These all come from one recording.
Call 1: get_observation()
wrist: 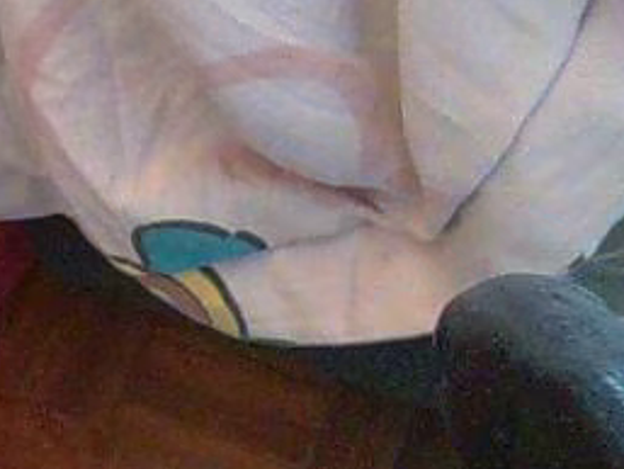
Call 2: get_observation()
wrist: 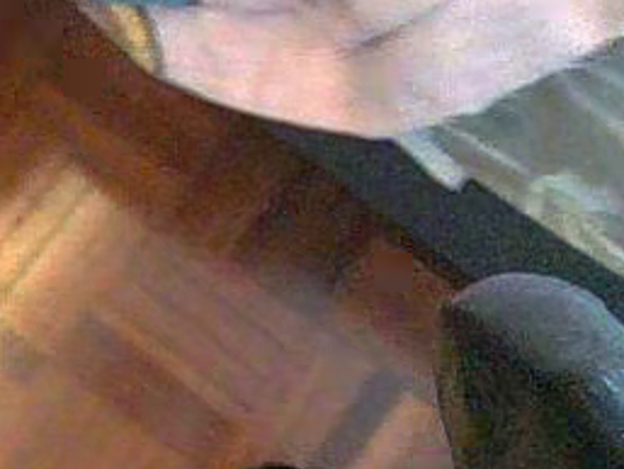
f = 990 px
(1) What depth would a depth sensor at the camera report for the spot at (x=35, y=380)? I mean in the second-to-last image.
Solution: 25.0 inches
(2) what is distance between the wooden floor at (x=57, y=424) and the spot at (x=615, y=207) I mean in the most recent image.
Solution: 14.4 inches
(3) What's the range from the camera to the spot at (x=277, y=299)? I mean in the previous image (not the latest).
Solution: 15.5 inches
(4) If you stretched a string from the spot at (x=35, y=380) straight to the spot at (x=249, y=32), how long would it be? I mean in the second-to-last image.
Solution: 16.3 inches
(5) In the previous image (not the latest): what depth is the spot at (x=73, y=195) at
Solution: 14.8 inches
